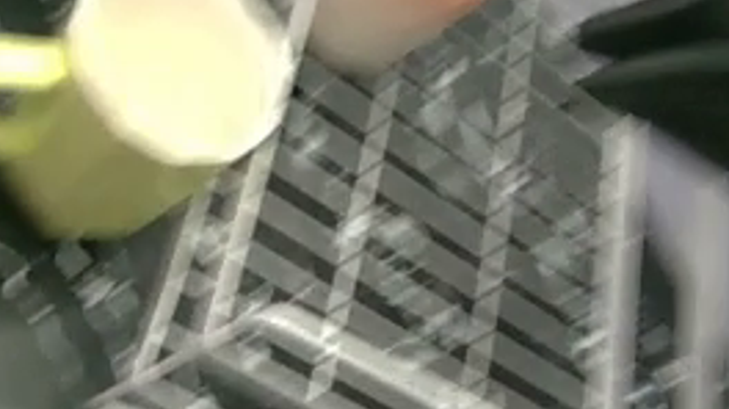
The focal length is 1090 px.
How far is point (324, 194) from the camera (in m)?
0.56
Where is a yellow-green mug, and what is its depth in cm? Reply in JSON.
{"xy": [111, 117], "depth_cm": 36.3}
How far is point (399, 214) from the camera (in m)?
0.59
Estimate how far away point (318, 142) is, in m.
0.57
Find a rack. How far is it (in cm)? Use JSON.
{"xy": [393, 308], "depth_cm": 56.8}
